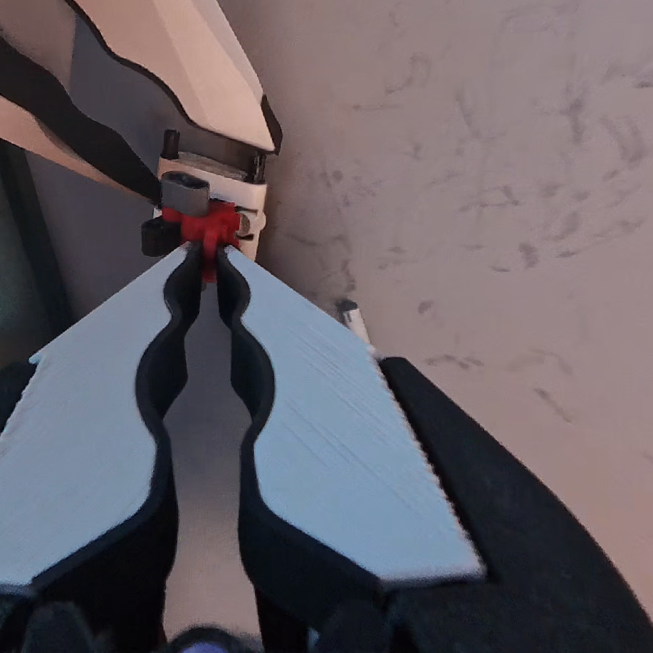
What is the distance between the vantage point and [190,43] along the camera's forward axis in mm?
120

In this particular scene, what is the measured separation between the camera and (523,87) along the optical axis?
0.421 feet

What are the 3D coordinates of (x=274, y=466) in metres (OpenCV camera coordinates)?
(-0.008, 0.019, 0.078)

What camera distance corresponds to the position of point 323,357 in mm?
99

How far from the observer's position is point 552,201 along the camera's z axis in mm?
132

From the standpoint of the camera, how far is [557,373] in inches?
5.58

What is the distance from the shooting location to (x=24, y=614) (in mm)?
57

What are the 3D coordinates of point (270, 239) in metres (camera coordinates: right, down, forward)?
(-0.019, -0.027, 0.176)

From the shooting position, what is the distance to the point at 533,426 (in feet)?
0.49

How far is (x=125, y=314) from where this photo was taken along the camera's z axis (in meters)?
0.10

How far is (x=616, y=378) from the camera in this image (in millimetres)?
136
